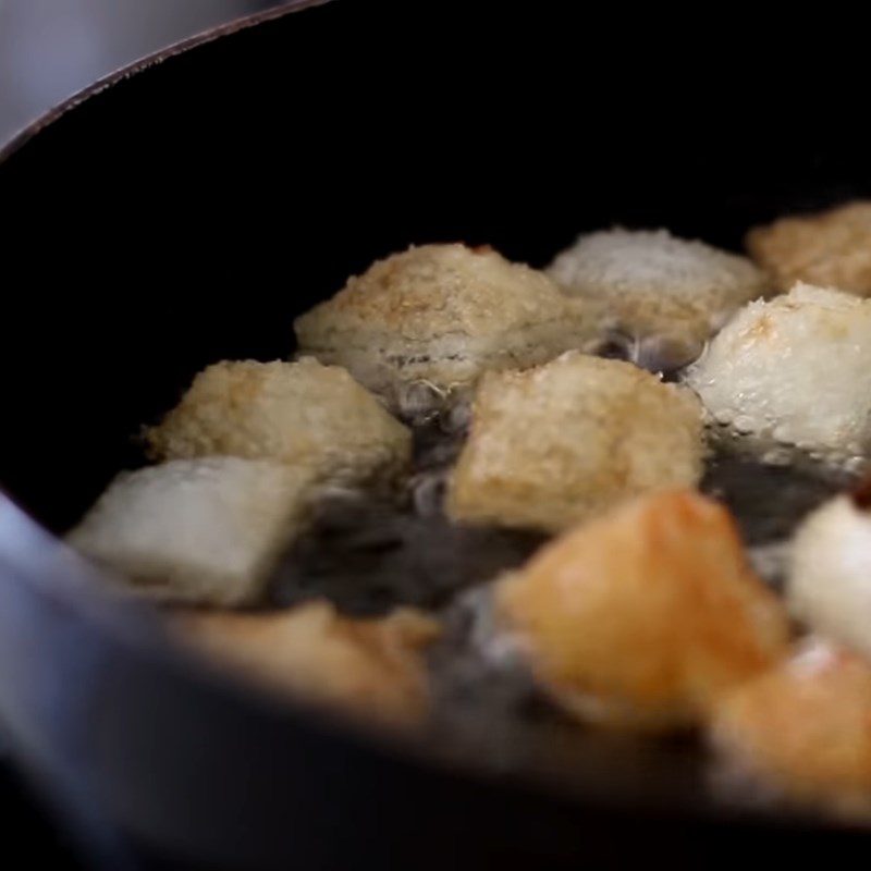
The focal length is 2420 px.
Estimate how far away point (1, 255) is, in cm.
50.3
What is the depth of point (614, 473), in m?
0.500
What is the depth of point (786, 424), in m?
0.539
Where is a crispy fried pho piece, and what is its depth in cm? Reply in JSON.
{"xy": [645, 614], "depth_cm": 42.3}
